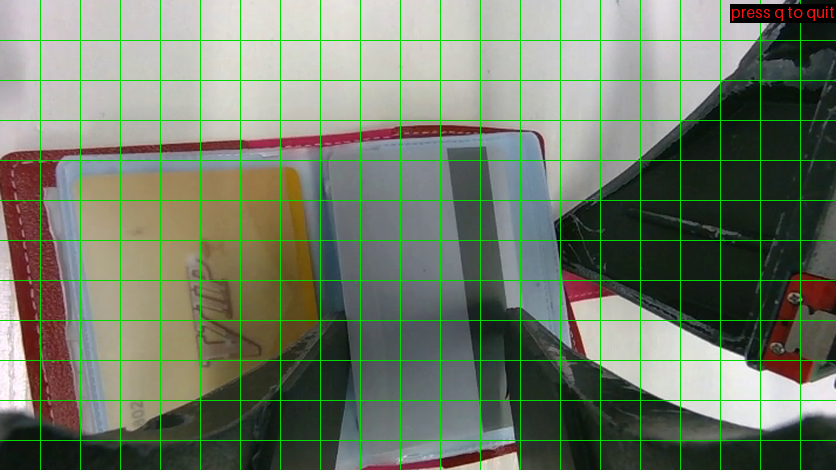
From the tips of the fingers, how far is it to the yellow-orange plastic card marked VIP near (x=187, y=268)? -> ~66 millimeters
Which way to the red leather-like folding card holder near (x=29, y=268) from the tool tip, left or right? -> left
